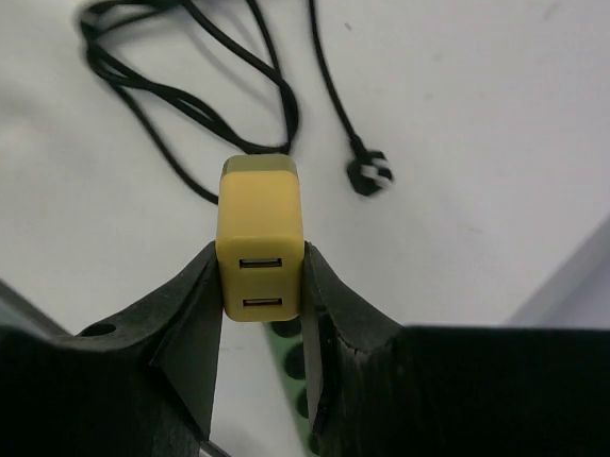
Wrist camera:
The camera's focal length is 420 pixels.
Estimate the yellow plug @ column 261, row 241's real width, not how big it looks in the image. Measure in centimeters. 2.6 cm
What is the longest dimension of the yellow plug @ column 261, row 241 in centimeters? 5.6 cm
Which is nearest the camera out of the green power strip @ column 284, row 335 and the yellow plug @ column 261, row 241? the yellow plug
